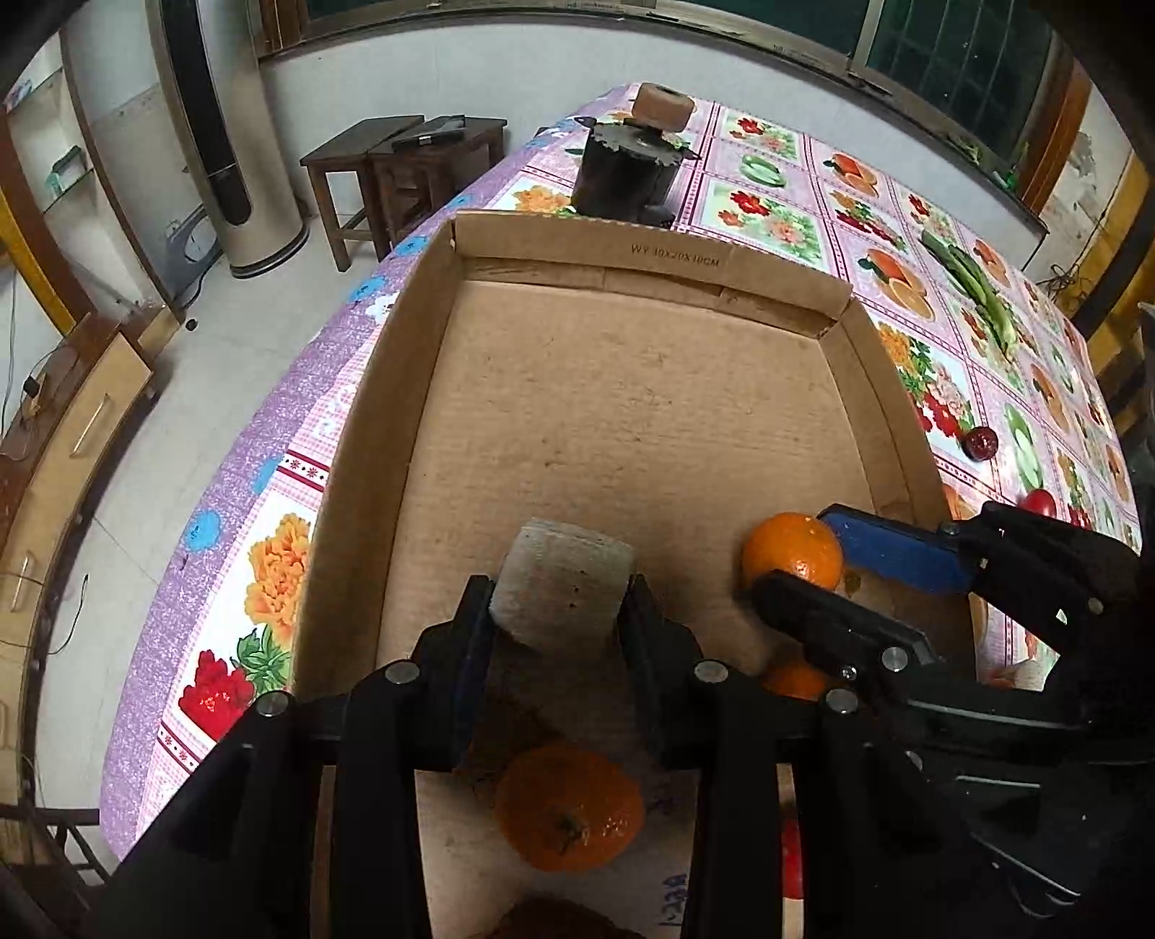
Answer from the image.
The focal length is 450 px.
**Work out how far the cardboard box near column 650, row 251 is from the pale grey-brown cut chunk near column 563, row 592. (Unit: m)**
That's roughly 0.157 m.

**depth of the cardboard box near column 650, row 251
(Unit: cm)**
Looks like 18.1 cm.

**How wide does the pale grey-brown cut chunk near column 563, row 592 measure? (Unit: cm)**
Somewhere near 3.0 cm.

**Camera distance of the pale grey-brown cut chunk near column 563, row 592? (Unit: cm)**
About 10.1 cm.

